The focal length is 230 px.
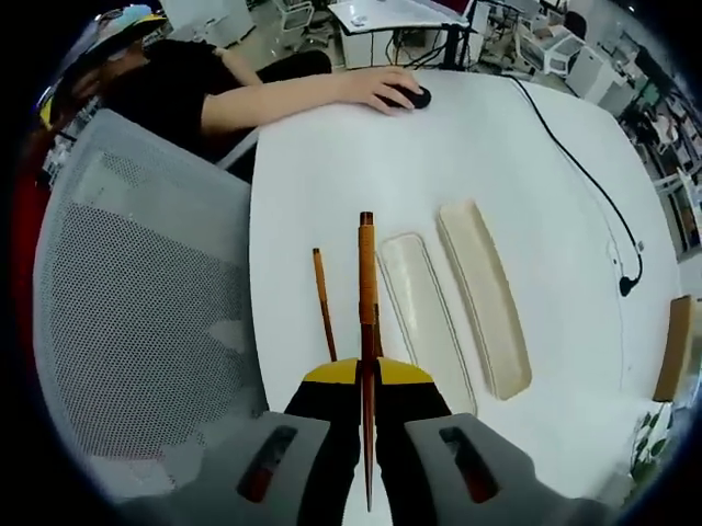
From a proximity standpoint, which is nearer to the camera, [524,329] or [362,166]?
[524,329]

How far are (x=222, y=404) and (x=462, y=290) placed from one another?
0.326m

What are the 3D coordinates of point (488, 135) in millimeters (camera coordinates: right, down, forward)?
(208, -201, 306)

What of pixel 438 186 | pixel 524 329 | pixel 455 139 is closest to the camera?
pixel 524 329

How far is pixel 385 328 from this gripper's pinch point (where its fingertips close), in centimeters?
11.5

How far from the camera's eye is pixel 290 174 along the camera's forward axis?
0.309 m

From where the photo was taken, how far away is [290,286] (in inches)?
10.31

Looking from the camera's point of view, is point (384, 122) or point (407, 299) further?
point (384, 122)

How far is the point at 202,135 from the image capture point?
1.034ft

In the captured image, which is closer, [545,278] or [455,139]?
[545,278]

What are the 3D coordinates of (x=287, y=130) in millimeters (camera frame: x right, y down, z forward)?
(-127, -213, 338)

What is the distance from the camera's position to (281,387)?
22.8cm

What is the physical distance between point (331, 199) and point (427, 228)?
12.5 centimetres

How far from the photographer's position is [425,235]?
10.44 inches

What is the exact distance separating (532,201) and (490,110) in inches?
8.02

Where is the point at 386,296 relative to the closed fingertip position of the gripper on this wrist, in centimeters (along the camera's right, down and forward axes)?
(1.5, -1.1, 12.2)

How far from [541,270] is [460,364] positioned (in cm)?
16.4

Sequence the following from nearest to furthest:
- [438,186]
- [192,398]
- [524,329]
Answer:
[192,398], [524,329], [438,186]

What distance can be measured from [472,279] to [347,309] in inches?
5.55

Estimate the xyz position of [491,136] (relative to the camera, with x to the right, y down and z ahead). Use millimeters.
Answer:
(214, -199, 305)

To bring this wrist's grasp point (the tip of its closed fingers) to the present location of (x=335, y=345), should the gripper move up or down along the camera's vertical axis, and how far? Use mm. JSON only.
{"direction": "down", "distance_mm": 42}

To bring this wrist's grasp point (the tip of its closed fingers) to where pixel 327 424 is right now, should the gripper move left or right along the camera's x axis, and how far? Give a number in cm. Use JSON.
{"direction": "left", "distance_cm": 2.2}

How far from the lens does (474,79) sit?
0.358 metres

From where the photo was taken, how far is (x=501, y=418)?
0.193 meters

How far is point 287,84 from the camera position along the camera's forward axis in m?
0.307

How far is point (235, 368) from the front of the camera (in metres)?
0.248

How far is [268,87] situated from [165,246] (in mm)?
314
